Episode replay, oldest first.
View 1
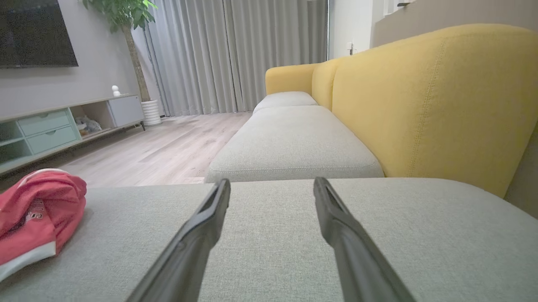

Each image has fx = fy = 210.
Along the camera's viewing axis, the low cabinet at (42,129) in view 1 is 163 cm out.
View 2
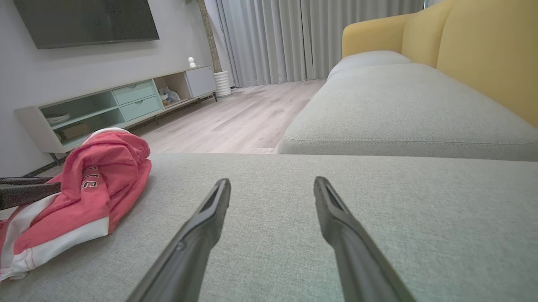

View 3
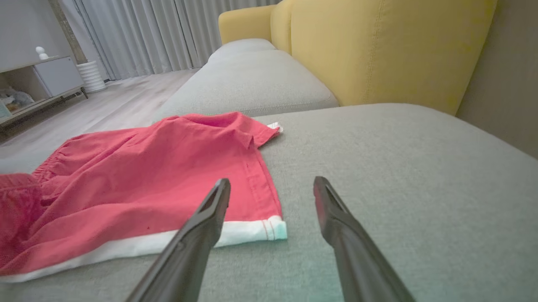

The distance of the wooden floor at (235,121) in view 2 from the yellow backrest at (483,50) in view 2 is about 166 cm.
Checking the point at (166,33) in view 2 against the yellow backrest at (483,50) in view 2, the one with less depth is the yellow backrest at (483,50) in view 2.
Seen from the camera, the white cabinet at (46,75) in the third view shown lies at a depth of 191 cm.
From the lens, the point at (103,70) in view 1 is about 255 cm away.
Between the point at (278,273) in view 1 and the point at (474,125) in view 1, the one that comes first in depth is the point at (278,273) in view 1.
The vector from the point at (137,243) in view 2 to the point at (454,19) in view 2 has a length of 147 cm.
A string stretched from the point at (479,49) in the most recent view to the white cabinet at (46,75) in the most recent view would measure 312 cm.
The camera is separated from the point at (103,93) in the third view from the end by 255 cm.
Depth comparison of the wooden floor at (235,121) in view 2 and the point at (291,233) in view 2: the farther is the wooden floor at (235,121) in view 2.
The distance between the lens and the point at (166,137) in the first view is 242 cm.
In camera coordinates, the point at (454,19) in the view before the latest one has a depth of 93 cm.
